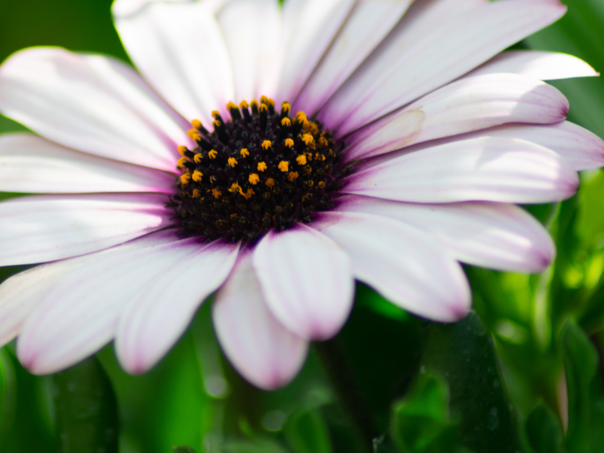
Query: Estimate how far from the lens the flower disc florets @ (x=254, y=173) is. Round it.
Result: Approximately 14 centimeters.
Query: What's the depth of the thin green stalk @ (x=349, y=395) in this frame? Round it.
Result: Approximately 12 centimeters.
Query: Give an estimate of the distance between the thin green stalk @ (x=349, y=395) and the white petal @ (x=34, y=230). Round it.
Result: Approximately 3 centimeters.
